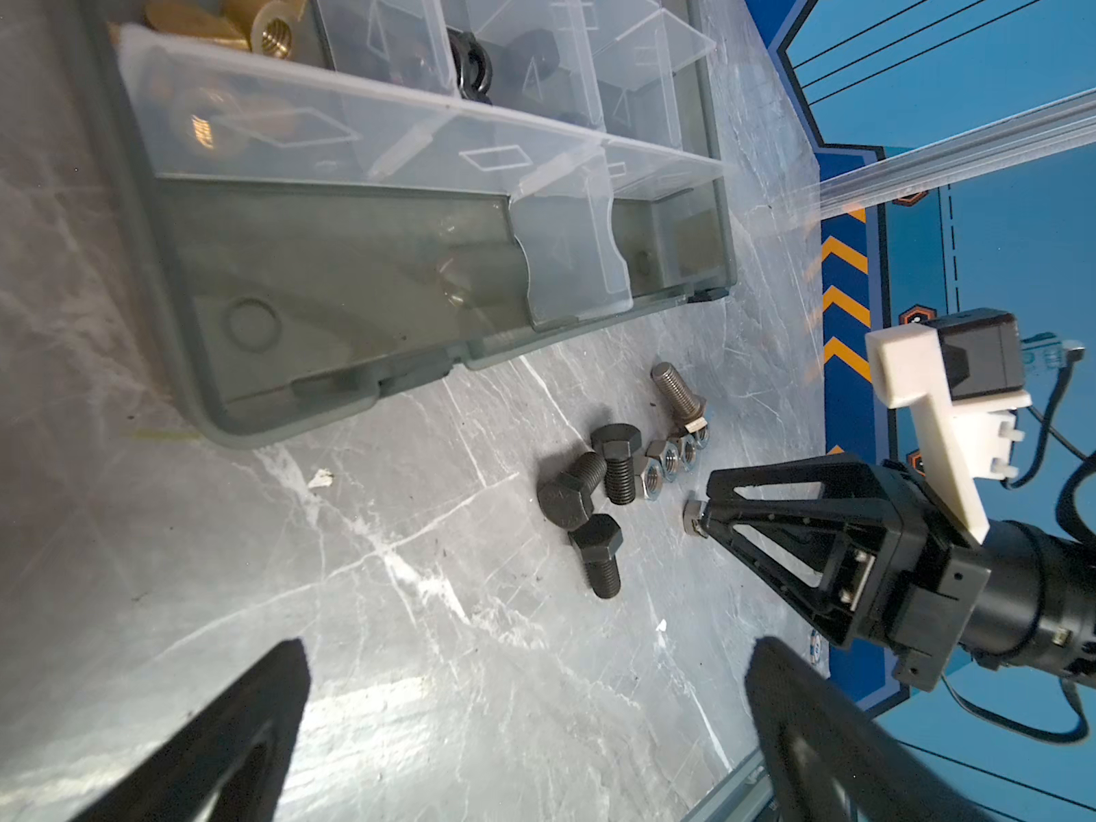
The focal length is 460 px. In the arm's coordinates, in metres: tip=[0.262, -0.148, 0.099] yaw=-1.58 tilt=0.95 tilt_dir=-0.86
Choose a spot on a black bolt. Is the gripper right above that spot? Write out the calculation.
Black bolt: pixel (617, 440)
Going straight down, the gripper lands at: (334, 585)
Offset right in the picture ≈ 0.143 m
Offset up in the picture ≈ 0.047 m
Picture right, in the arm's axes = (cos(yaw), sin(yaw)) = (cos(-1.58), sin(-1.58)) = (-0.009, -1.000)
Picture up, in the arm's axes = (-sin(yaw), cos(yaw)) = (1.000, -0.009)
Move = offset right * picture right + offset up * picture up = 0.143 * (-0.009, -1.000) + 0.047 * (1.000, -0.009) = (0.046, -0.143) m
New position = tip + move = (0.262, -0.148) + (0.046, -0.143) = (0.308, -0.291) m
Distance to move = sqrt(0.046^2 + (-0.143)^2) = 0.150 m
Lined up (within 0.02 m)? 0.150 >= 0.02, so no
